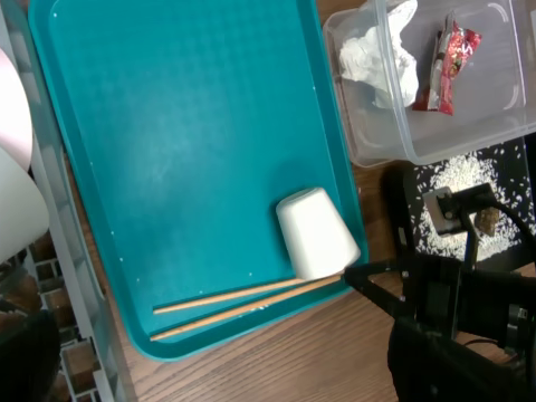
**If the white cup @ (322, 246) were pushed farther away from the gripper in the camera view, which side of the gripper would it end up on, left or right?**
right

**Hand placement for shoving the white cup away from the gripper: left or right side of it, from the camera's view?**
left

